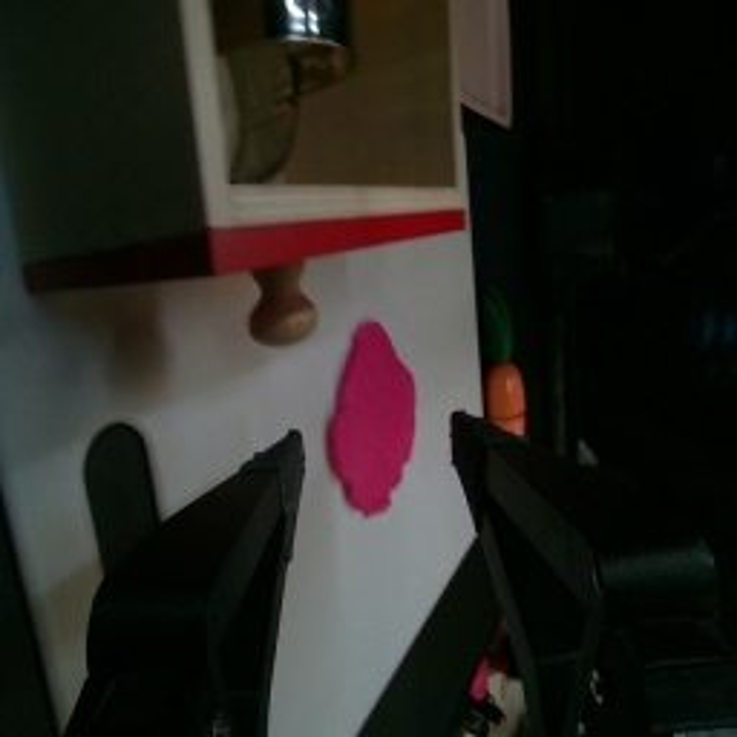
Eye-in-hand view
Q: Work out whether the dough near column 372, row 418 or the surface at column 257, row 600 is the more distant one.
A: dough near column 372, row 418
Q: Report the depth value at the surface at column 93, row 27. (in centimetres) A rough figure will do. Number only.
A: 9
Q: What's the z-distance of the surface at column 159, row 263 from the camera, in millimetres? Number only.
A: 87
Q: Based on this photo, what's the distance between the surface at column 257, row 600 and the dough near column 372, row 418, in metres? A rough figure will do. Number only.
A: 0.16
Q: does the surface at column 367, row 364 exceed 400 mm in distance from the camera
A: no
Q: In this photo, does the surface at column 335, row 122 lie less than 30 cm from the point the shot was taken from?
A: yes
